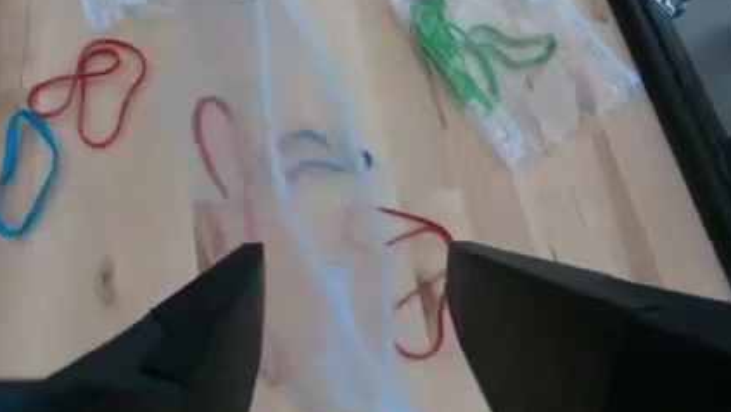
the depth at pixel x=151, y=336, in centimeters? 6.5 centimeters
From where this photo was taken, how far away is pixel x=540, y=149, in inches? 16.4 inches
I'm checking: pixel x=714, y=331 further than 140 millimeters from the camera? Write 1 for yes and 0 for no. 0
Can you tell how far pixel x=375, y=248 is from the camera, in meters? 0.355 meters
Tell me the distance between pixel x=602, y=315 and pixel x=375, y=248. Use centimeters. 28.5 centimeters
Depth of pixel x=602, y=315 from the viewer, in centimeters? 7.1 centimeters
